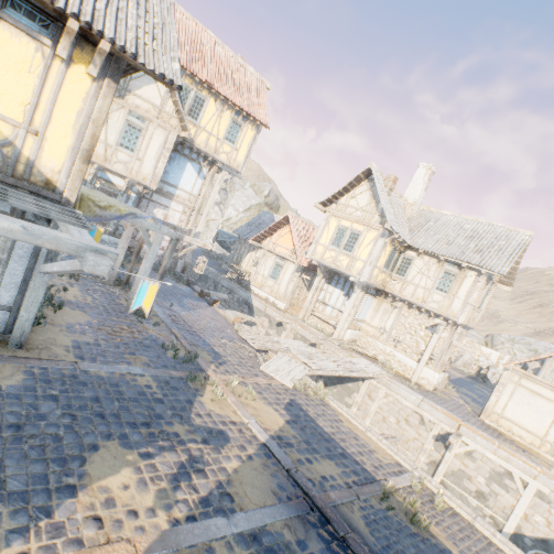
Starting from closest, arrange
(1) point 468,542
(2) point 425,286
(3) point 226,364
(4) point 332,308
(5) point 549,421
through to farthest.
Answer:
(1) point 468,542 < (3) point 226,364 < (5) point 549,421 < (2) point 425,286 < (4) point 332,308

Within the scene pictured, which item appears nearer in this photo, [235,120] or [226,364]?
[226,364]

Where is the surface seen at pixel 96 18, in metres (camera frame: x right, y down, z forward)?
(-3.02, -4.31, 5.76)

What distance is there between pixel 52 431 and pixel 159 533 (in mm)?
2231

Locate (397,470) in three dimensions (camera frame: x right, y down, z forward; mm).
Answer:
(2926, 4764, 8777)

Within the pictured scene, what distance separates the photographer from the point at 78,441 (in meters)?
5.13

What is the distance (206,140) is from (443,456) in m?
19.2

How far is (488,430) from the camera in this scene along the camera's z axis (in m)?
16.8

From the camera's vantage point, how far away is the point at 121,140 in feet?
53.1

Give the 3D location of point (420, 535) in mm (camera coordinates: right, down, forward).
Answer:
(2671, 4862, 6722)

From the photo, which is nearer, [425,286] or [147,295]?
[147,295]

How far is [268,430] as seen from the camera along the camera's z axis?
791cm

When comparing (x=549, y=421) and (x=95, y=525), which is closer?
(x=95, y=525)

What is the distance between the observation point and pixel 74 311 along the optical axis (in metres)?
9.43

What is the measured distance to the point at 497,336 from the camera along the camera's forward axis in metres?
36.8

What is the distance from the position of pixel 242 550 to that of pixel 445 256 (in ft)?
61.3

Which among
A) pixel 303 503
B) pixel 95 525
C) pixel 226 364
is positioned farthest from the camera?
pixel 226 364

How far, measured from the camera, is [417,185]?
23.0 meters

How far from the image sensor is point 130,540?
159 inches

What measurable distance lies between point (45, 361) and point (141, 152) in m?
12.9

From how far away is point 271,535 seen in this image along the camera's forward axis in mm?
5077

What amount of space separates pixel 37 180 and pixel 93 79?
6.80 feet

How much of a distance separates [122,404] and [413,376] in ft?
57.5
